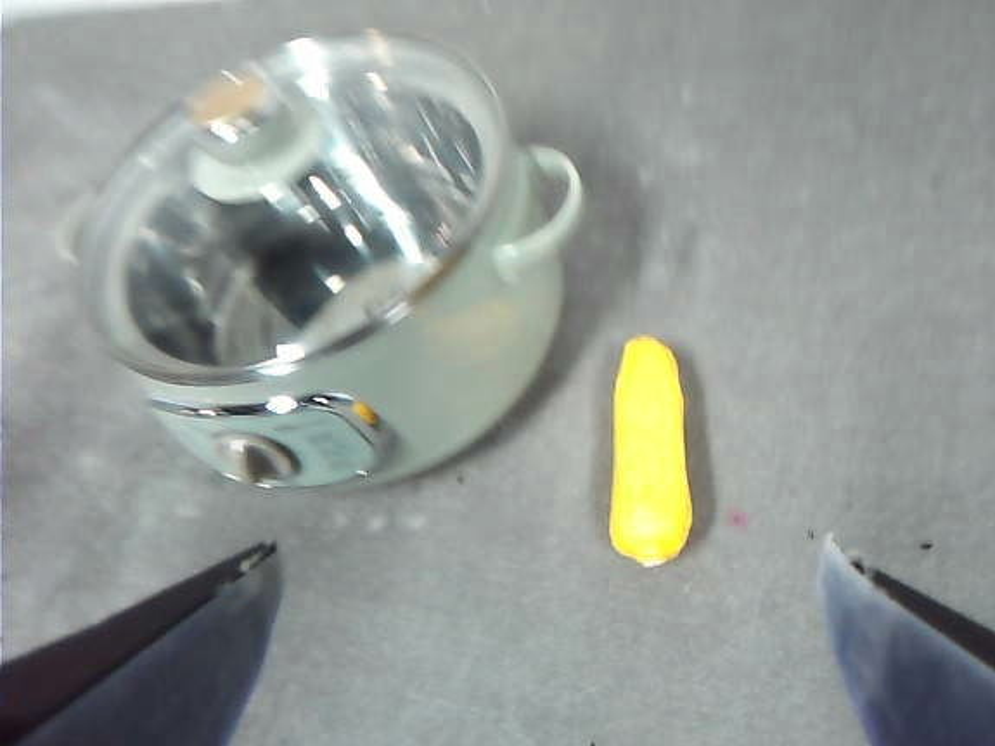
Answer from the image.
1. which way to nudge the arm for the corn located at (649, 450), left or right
Right for the corn located at (649, 450).
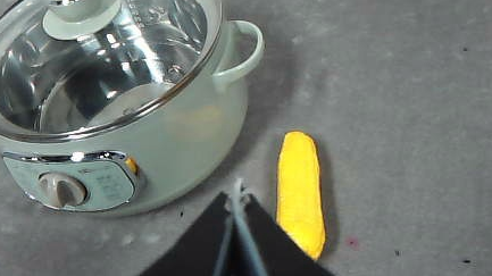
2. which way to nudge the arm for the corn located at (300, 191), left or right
Right for the corn located at (300, 191).
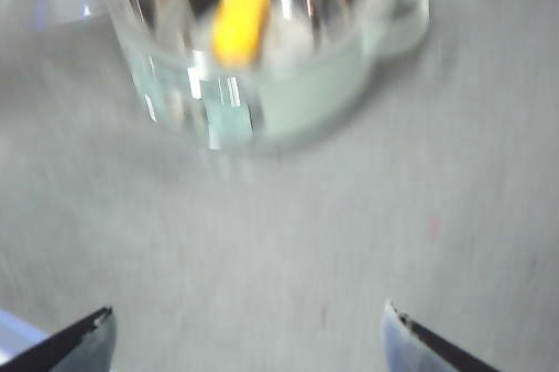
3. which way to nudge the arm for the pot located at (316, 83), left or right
Right for the pot located at (316, 83).
